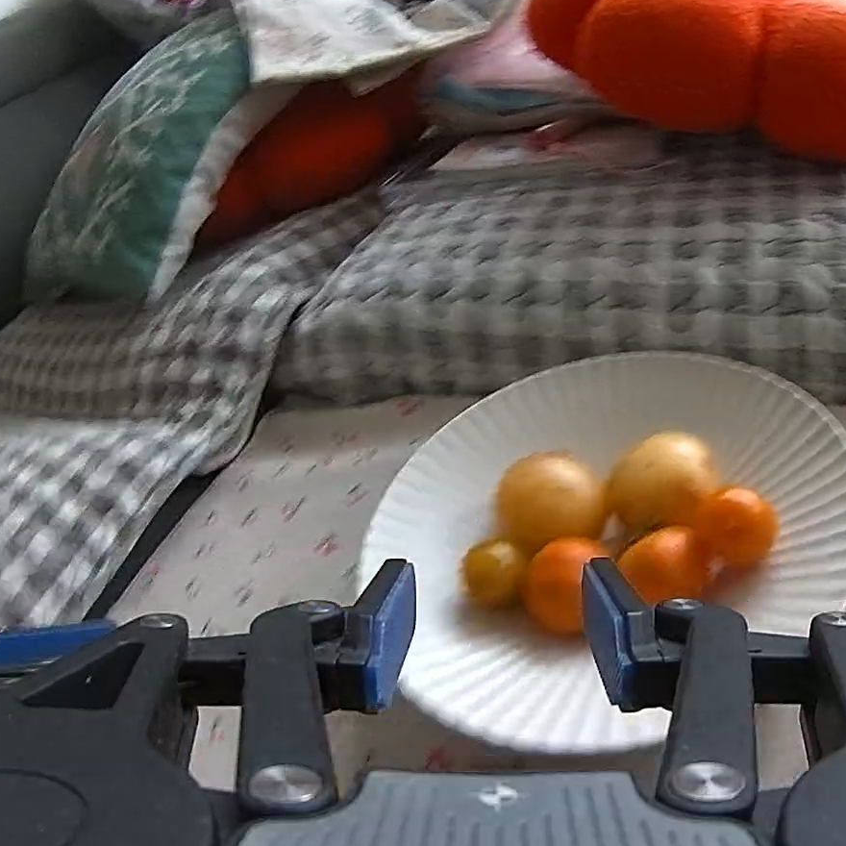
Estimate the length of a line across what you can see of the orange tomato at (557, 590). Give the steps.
Actual size: about 3.8 cm
Opposite edges: (545, 628), (575, 537)
Size in the image = sqrt((575 - 545)^2 + (628 - 537)^2) = 96 px
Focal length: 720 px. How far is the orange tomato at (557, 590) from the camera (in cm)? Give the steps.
Distance from the camera = focal length * actual size / size in the image = 720 * 3.8 / 96 = 28.5 cm
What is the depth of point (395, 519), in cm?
32.2
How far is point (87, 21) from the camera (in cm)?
81.5
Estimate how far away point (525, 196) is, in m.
0.495
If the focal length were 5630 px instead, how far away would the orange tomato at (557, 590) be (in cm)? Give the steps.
Distance from the camera = focal length * actual size / size in the image = 5630 * 3.8 / 96 = 222.9 cm
